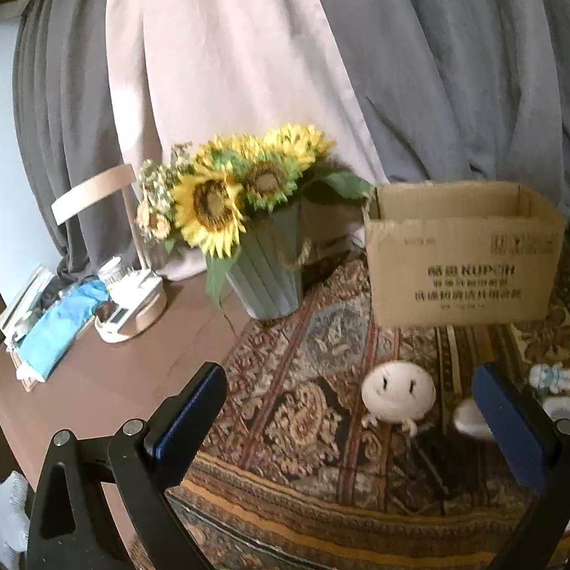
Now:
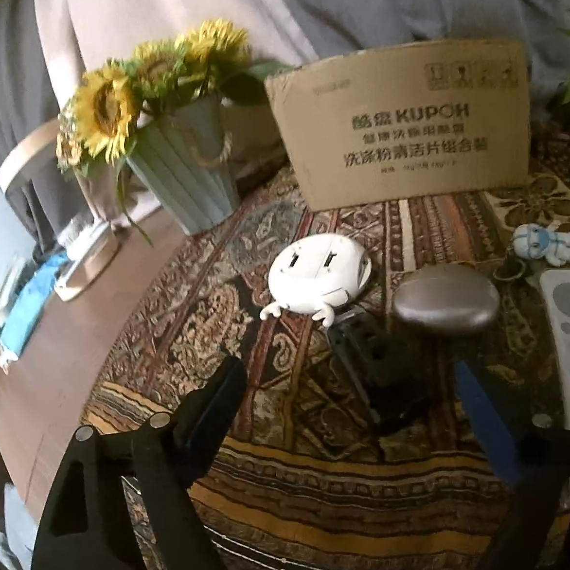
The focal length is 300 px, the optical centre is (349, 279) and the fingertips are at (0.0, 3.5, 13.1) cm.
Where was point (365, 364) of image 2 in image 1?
[441, 461]
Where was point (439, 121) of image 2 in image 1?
[491, 276]
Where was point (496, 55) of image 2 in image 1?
[544, 231]
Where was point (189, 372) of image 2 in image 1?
[290, 454]
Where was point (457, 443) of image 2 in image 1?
[488, 504]
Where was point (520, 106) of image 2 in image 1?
[551, 267]
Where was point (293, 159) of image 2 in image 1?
[373, 286]
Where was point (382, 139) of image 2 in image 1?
[446, 285]
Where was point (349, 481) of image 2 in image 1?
[423, 527]
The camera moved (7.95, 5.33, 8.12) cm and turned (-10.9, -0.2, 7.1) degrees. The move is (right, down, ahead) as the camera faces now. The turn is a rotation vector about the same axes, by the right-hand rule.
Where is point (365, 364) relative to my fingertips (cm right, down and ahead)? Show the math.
Match in image 1: (441, 461)
Lens distortion: too large to triangulate
Estimated depth ≈ 14.0 cm
Right of the camera = (x - centre x) · depth / focal length = (365 - 349) · 14.0 / 300 = 0.7 cm
Down from the camera = (y - centre y) · depth / focal length = (364 - 279) · 14.0 / 300 = 4.0 cm
Offset = (right, down, depth) - fingertips = (0.7, 4.0, 14.0) - (0.0, 3.5, 13.1) = (0.7, 0.5, 0.9) cm
Between the fingers? maybe
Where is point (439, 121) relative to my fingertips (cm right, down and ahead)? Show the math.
Match in image 1: (491, 276)
Lens distortion: too large to triangulate
Estimated depth ≈ 22.2 cm
Right of the camera ≈ 7.7 cm
Down from the camera ≈ -13.5 cm
Offset = (right, down, depth) - fingertips = (7.7, -13.5, 22.2) - (0.0, 3.5, 13.1) = (7.7, -17.0, 9.1) cm
Between the fingers? no
